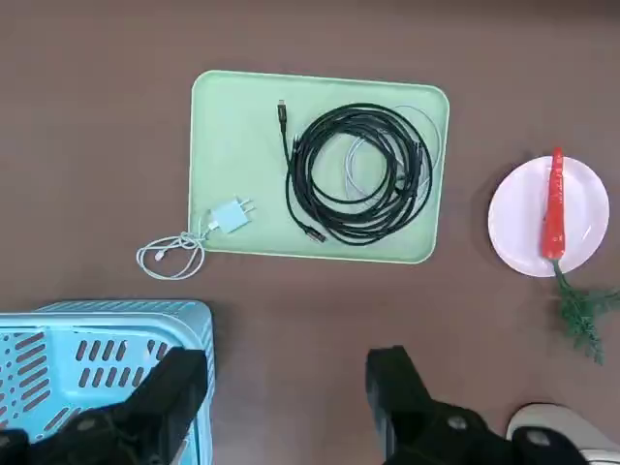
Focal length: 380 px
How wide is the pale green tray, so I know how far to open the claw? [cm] 26.8cm
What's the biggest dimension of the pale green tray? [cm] 37.7cm
